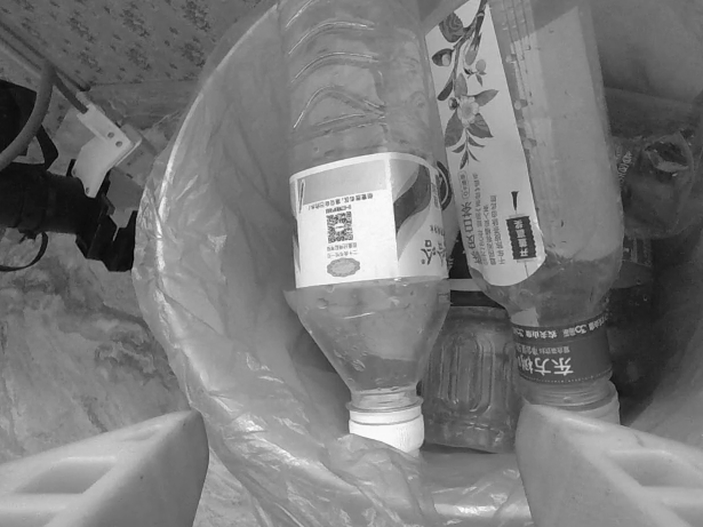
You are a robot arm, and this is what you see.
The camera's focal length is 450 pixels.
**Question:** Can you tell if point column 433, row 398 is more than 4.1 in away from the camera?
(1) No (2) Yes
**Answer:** (2) Yes

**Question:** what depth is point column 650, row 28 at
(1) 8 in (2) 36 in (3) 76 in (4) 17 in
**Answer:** (1) 8 in

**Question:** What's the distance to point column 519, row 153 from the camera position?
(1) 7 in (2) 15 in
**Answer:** (1) 7 in

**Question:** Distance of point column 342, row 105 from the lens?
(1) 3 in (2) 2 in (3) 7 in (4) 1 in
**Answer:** (3) 7 in

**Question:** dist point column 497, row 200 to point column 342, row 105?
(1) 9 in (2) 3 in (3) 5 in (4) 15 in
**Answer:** (2) 3 in

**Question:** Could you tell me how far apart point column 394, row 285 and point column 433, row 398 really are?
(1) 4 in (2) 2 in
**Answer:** (1) 4 in

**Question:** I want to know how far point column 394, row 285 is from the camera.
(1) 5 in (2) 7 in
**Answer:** (2) 7 in

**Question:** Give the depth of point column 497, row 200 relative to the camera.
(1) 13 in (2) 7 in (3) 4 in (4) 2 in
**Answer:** (2) 7 in

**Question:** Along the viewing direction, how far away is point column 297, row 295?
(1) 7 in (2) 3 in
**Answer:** (1) 7 in

